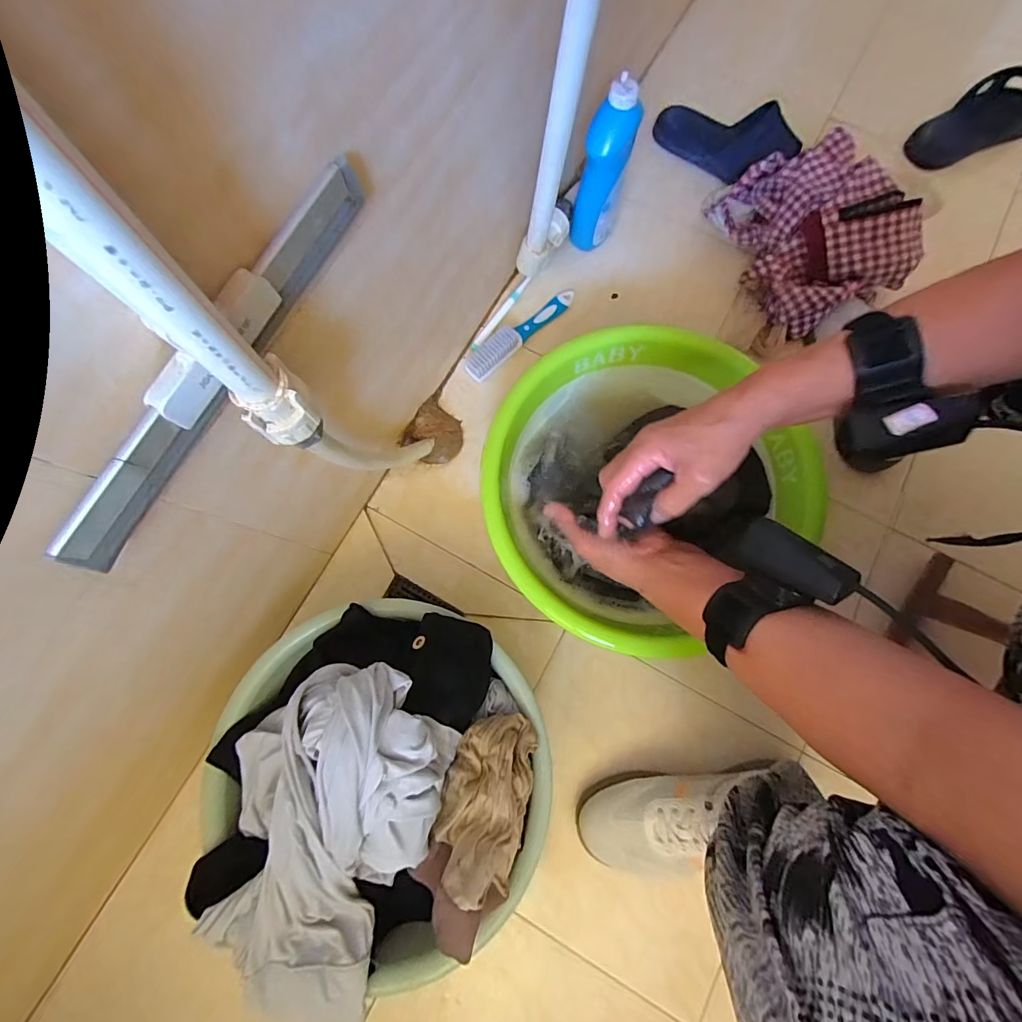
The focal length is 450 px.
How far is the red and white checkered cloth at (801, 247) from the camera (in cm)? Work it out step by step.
Opposite edges: (748, 295), (921, 199)
Real size across the view: about 26.6 cm
Size in the image = sqrt((921 - 748)^2 + (295 - 199)^2) = 198 px
Depth = focal length * real size / size in the image = 450 * 26.6 / 198 = 60.5 cm
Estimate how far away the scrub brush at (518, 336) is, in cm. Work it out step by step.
Opposite edges: (469, 377), (569, 290)
Real size across the view: about 18.5 cm
Size in the image = sqrt((569 - 469)^2 + (377 - 290)^2) = 133 px
Depth = focal length * real size / size in the image = 450 * 18.5 / 133 = 62.6 cm
